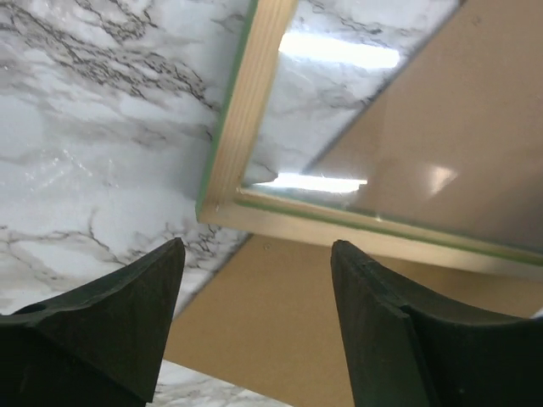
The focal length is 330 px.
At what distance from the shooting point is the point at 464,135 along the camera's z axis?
0.219 metres

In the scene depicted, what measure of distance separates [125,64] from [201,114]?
41 mm

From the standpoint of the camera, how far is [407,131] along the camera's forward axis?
8.18 inches

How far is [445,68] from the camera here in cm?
19.6

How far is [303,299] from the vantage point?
244 millimetres

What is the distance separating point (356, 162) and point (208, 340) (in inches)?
6.39

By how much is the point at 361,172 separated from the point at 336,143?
1.07 inches

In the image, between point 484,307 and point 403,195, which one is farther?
point 484,307

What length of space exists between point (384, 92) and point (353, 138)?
0.103 feet

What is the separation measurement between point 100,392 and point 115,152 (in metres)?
0.125

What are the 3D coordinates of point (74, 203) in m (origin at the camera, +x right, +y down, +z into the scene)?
(-0.108, -0.002, 0.178)

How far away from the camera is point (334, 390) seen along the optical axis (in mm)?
302

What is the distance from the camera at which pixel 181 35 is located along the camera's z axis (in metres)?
0.157

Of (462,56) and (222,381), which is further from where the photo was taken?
(222,381)

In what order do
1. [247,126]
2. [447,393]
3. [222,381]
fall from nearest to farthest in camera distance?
[447,393] → [247,126] → [222,381]

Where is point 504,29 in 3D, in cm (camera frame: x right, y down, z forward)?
(13.7, -10.6, 19.5)

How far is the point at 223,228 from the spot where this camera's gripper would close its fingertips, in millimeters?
62

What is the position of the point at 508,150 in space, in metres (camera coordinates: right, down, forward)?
(0.167, -0.041, 0.234)

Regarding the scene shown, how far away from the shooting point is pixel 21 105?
153mm

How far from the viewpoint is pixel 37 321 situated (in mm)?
62

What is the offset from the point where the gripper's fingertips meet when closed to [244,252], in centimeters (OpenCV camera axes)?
(-1.2, 1.0, 6.7)

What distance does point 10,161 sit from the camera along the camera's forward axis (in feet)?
0.529

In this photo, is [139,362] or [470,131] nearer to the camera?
[139,362]

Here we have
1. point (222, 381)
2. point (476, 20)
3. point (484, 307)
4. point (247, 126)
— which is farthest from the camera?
point (484, 307)

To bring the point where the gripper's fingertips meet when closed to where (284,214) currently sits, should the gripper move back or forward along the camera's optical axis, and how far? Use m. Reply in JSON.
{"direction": "forward", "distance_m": 0.041}

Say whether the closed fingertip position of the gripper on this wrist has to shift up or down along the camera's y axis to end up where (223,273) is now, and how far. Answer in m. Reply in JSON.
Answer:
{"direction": "down", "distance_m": 0.025}

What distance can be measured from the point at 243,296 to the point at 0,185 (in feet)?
0.496
